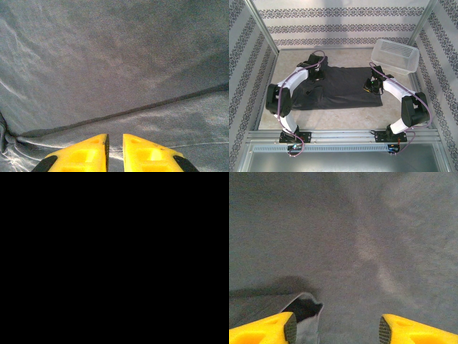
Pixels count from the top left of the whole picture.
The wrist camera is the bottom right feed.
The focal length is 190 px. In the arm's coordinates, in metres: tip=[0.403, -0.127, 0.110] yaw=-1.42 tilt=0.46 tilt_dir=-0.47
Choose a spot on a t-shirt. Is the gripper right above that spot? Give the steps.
T-shirt: pixel (304, 307)
Spot straight below the gripper: (311, 281)
Offset right in the picture ≈ -0.008 m
Offset up in the picture ≈ -0.023 m
Picture right, in the arm's axes = (cos(yaw), sin(yaw)) = (cos(-1.42), sin(-1.42)) = (0.150, -0.989)
Picture up, in the arm's axes = (-sin(yaw), cos(yaw)) = (0.989, 0.150)
Move = offset right * picture right + offset up * picture up = -0.008 * (0.150, -0.989) + (-0.023) * (0.989, 0.150) = (-0.024, 0.004) m
Target = tip + move = (0.403, -0.127) + (-0.024, 0.004) = (0.379, -0.123) m
Length of the move = sqrt((-0.024)^2 + 0.004^2) = 0.024 m
Lined up (within 0.02 m)? 0.024 >= 0.02, so no
